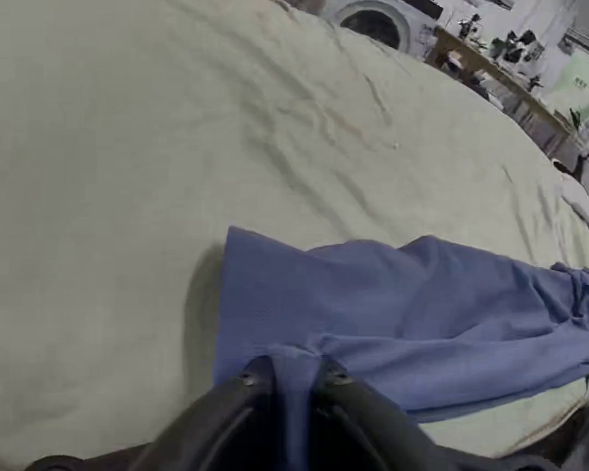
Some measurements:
whats closer to the camera point (x=31, y=81) or point (x=318, y=9)
a) point (x=318, y=9)
b) point (x=31, y=81)
b
From this vantage point, how far off is point (x=418, y=54)?
a) 1439 millimeters
b) 948 millimeters
c) 624 millimeters
a
Which one is farther, camera-wise: point (x=110, y=72) or point (x=425, y=190)?
a) point (x=425, y=190)
b) point (x=110, y=72)
a
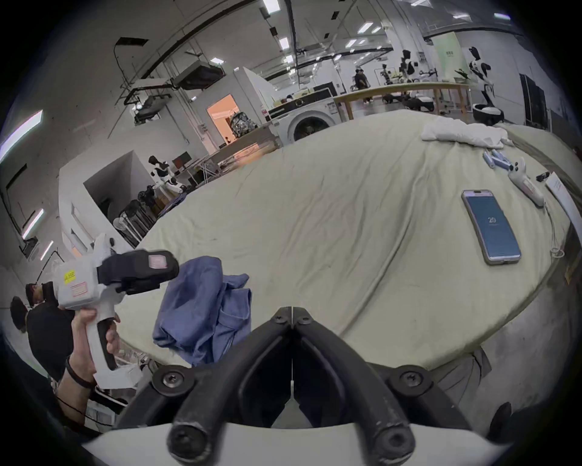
whats closer to the camera point (x=337, y=251) or point (x=188, y=157)
a) point (x=337, y=251)
b) point (x=188, y=157)
a
From this vantage point, how far off is point (x=159, y=172)?
a) 6423 millimeters
b) 3068 millimeters
b
Which one is farther, camera-wise: point (x=377, y=138) or point (x=396, y=253)?
a) point (x=396, y=253)
b) point (x=377, y=138)
b
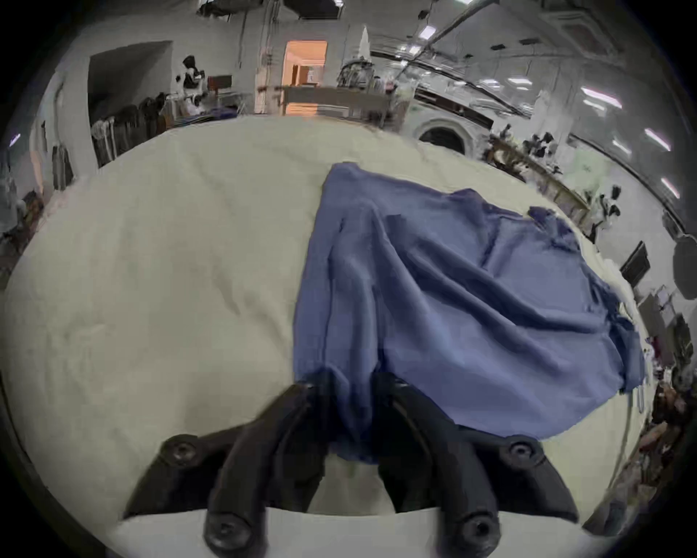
whats closer to the camera point (x=440, y=304) or point (x=225, y=172)
a) point (x=225, y=172)
b) point (x=440, y=304)
b
From this vantage point, how far off is point (x=213, y=178)?
a) 944 millimeters
b) 203 millimeters
c) 94 millimeters
d) 437 millimeters
b
Which one is farther, camera-wise: point (x=498, y=253) or point (x=415, y=120)?
a) point (x=498, y=253)
b) point (x=415, y=120)
b
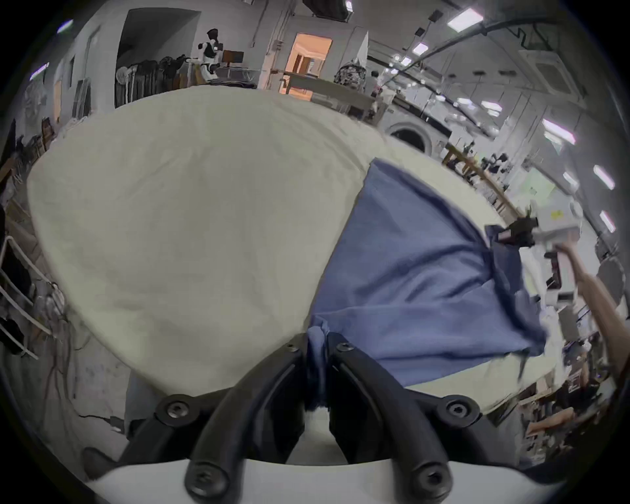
whats closer to the camera point (x=400, y=96) or point (x=354, y=131)
a) point (x=354, y=131)
b) point (x=400, y=96)
a
From this vantage point, how far off is point (x=443, y=127)?
a) 1066 millimeters
b) 1732 millimeters
a
Which one is farther, camera-wise: point (x=352, y=129) or point (x=426, y=144)?
a) point (x=352, y=129)
b) point (x=426, y=144)
b
